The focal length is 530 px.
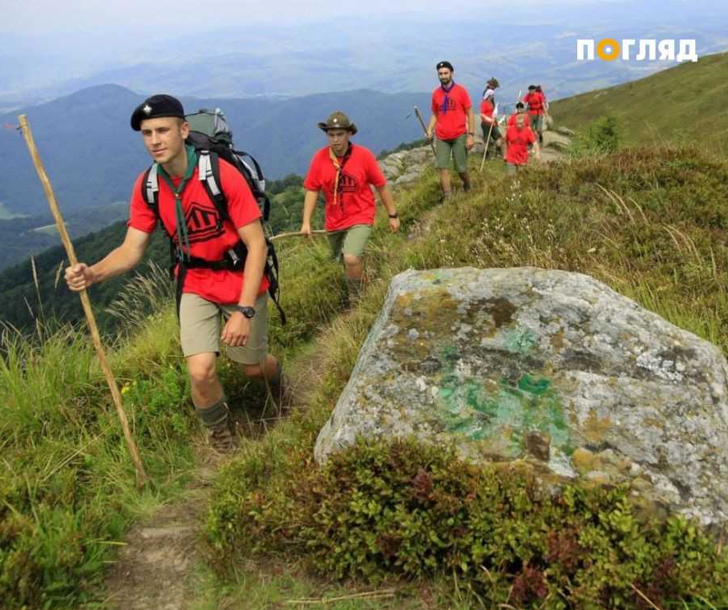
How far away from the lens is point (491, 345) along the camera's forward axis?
3.34 meters

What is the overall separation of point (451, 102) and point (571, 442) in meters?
9.23

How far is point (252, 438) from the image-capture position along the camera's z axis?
4.53 m

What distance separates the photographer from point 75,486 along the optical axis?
12.3 ft

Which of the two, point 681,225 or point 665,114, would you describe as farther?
point 665,114

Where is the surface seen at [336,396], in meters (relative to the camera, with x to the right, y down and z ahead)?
(-0.22, 0.72, 4.23)

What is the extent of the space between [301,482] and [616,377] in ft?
6.22

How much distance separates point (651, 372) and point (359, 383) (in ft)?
5.54

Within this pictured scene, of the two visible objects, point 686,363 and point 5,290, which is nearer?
point 686,363

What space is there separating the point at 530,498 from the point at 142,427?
10.7 ft

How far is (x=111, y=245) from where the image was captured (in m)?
72.5

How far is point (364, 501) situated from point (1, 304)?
77494 millimetres

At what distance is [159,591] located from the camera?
2921 mm

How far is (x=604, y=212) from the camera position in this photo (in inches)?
258

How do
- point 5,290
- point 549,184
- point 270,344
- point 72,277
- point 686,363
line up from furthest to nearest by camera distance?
point 5,290, point 549,184, point 270,344, point 72,277, point 686,363

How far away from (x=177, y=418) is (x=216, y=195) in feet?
6.34

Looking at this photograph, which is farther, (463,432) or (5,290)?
(5,290)

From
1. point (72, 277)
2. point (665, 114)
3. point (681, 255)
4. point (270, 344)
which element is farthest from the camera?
point (665, 114)

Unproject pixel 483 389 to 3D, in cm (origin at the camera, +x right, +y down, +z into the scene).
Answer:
(71, 50, 318)

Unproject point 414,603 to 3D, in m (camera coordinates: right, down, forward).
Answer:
(0.25, 1.48, 2.63)

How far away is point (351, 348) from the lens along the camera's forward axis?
4858 mm

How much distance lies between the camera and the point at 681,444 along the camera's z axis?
2660mm

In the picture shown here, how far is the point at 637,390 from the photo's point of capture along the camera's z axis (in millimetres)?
2917
